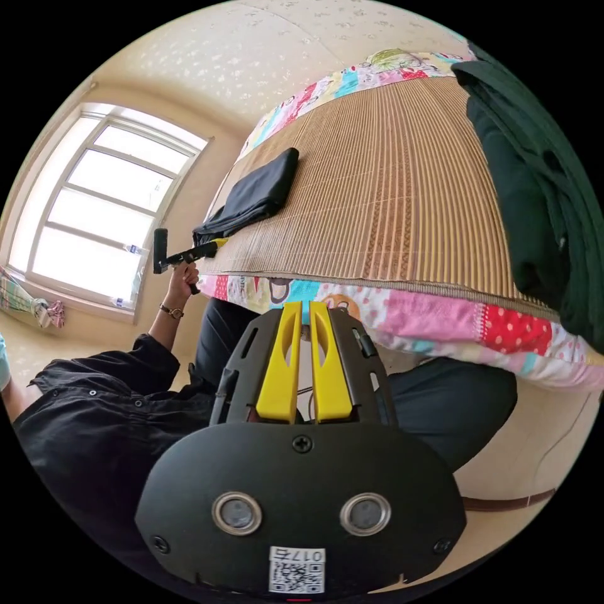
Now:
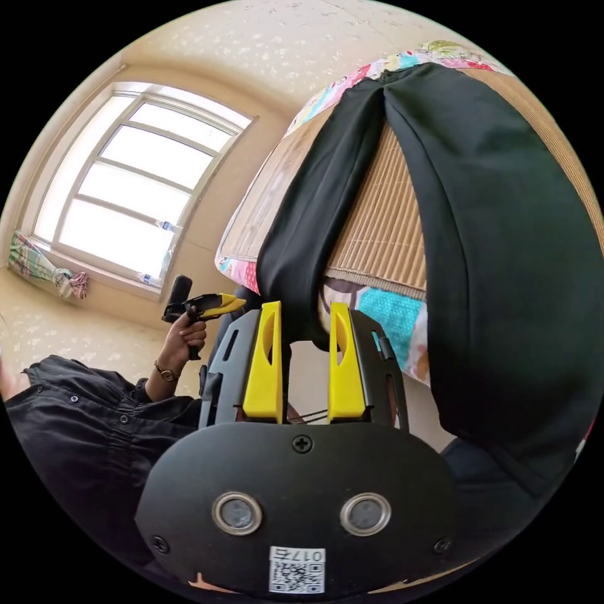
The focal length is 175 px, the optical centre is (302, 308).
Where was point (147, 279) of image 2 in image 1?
[120, 302]
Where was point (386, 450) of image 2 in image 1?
on the gripper
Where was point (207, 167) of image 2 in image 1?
[168, 189]
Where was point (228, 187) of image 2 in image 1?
[189, 208]
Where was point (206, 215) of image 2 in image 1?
[171, 236]
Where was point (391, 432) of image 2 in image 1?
on the gripper
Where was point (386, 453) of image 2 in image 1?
on the gripper
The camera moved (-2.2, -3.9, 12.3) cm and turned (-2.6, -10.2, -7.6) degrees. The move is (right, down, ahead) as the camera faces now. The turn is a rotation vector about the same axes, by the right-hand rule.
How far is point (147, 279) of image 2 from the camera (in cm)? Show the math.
Match in image 1: (120, 302)
Lens distortion: too large to triangulate
Depth by eye ≈ 110.3 cm
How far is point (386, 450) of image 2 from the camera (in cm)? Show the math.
Match in image 1: it moves with the camera, so can't triangulate
Depth by eye ≈ 4.0 cm
